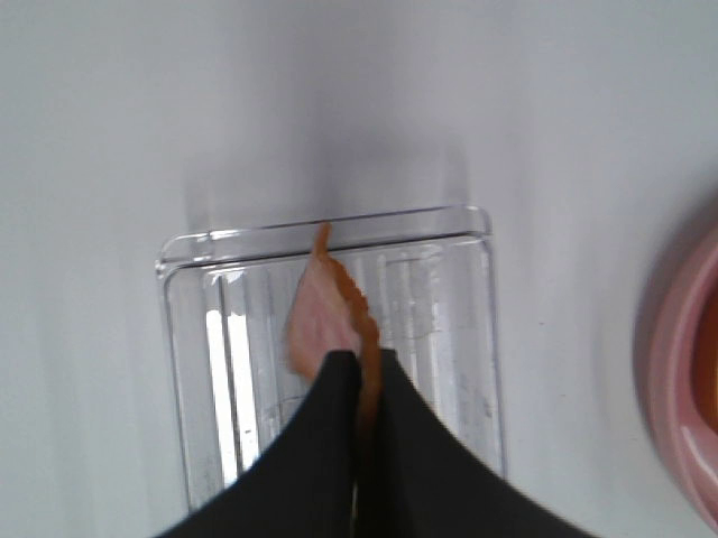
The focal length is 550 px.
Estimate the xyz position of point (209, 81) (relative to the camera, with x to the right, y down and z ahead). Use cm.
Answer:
(-6.8, -7.5, 25.5)

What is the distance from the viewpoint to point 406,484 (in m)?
0.070

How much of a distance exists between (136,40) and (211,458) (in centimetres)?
19.6

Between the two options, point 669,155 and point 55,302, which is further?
point 669,155

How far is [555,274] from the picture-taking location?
0.931 feet

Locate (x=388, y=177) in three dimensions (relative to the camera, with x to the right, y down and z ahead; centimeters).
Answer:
(1.6, -3.3, 26.9)

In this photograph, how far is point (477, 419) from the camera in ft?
0.928

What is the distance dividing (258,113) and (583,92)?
161 millimetres

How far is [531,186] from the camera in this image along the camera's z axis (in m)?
0.279

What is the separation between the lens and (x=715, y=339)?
0.279 m

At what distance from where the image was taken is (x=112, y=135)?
251mm

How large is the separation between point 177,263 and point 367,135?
10.8cm

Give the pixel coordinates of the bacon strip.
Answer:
(322, 313)

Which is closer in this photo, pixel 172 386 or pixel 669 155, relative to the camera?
pixel 172 386

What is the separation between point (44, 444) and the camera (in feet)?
0.840

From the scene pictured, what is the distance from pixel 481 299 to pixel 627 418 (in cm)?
10.3

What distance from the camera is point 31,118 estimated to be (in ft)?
0.807
